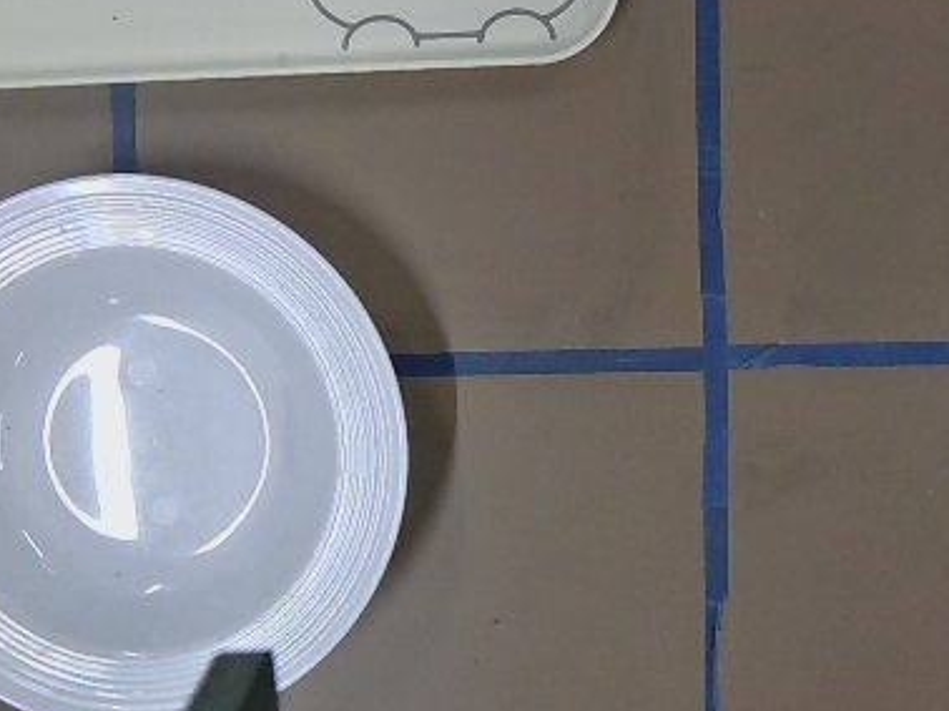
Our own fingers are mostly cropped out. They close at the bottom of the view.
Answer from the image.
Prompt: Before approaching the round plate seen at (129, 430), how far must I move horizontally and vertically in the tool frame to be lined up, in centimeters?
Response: Go 18.3 cm to the left and 4.7 cm down.

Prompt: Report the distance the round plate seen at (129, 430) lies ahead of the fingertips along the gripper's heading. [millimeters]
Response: Still 318 mm.

